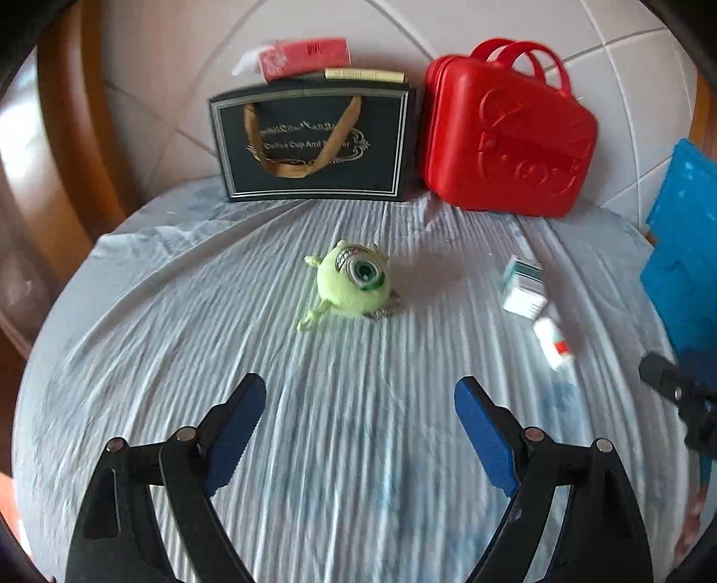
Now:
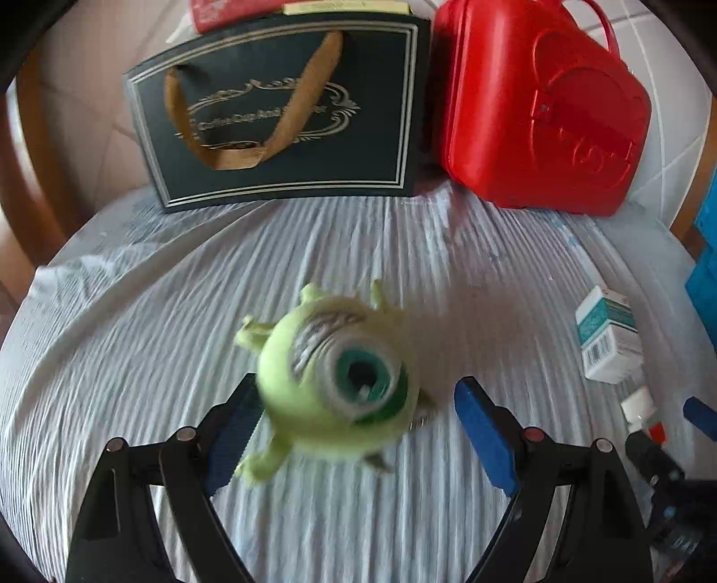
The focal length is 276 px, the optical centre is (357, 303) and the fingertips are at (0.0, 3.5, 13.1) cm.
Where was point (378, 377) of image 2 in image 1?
[371, 272]
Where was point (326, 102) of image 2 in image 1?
[350, 140]
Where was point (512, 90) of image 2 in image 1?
[466, 134]
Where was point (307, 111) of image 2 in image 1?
[338, 145]
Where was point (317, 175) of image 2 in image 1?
[341, 185]
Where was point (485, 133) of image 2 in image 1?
[449, 161]
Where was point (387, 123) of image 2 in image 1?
[387, 154]
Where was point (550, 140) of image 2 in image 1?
[496, 163]
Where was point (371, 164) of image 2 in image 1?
[377, 180]
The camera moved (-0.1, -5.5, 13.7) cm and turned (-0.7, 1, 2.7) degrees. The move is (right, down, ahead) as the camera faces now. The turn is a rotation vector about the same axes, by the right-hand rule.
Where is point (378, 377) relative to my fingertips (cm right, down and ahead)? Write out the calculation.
Same point in image 1: (371, 272)
Lens distortion: small
Without the rotation = (371, 272) rotated by (0.7, -1, -2.7) degrees = (365, 268)
Parallax in y = 268 - 377 = -109 px
Pixels from centre = 268 - 303 = -35 px
Depth = (focal length · move down - pixels from centre · move ahead) / parallax = (276 · (-5.5) - (-35) · 13.7) / (-109) = (-1518 - (-479.5)) / (-109) = -1038.5 / (-109) = 9.5 cm
Right of the camera = (x - centre x) · depth / focal length = (378 - 357) · 9.5 / 276 = 0.7 cm
Down from the camera = (y - centre y) · depth / focal length = (377 - 303) · 9.5 / 276 = 2.5 cm
From the fingertips = (right, down, depth) - fingertips = (0.7, 2.5, 9.5) - (0.0, 3.5, 13.1) = (0.7, -1.0, -3.6) cm
Between the fingers? maybe
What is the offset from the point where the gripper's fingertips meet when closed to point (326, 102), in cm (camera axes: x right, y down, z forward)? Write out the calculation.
Same point in image 1: (350, 140)
Lens distortion: too large to triangulate
Estimated depth ≈ 17.8 cm
Right of the camera ≈ -2.5 cm
Down from the camera ≈ -16.2 cm
From the fingertips = (right, down, depth) - fingertips = (-2.5, -16.2, 17.8) - (0.0, 3.5, 13.1) = (-2.5, -19.7, 4.7) cm
Between the fingers? no
